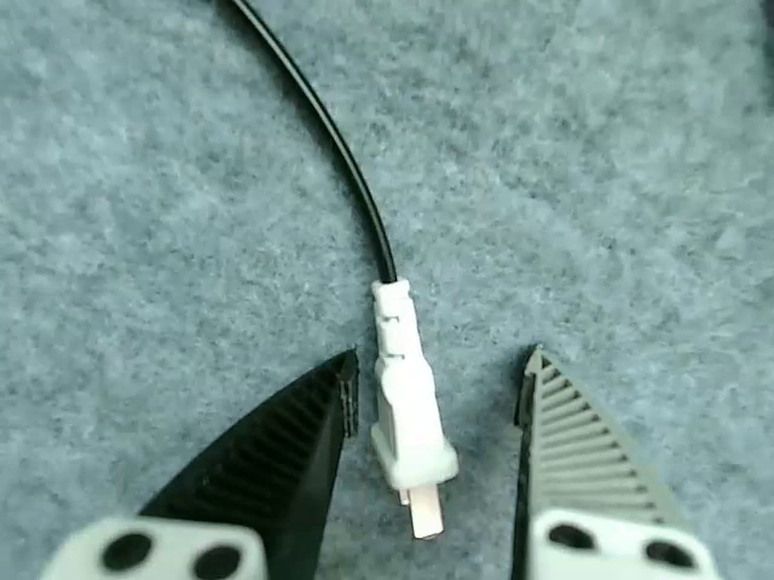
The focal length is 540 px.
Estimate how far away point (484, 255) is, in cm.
11.2
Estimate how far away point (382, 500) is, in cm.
13.4
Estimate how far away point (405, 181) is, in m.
0.107
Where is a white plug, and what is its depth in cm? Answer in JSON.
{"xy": [417, 458], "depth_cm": 10.7}
